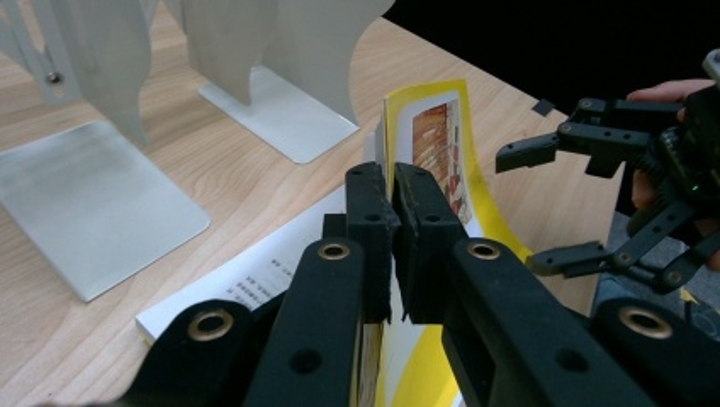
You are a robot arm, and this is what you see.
[request] In terms of depth, which comes first from the camera: the white pages near (x=255, y=272) or pixel (x=303, y=133)?
[reply] The white pages near (x=255, y=272) is closest.
[request] In terms of depth, which comes first from the camera: pixel (x=347, y=109) or pixel (x=240, y=160)?
[reply] Pixel (x=240, y=160) is closest.
[request] In terms of depth, which comes first from the camera: pixel (x=568, y=292) or pixel (x=46, y=336)?
[reply] Pixel (x=46, y=336) is closest.
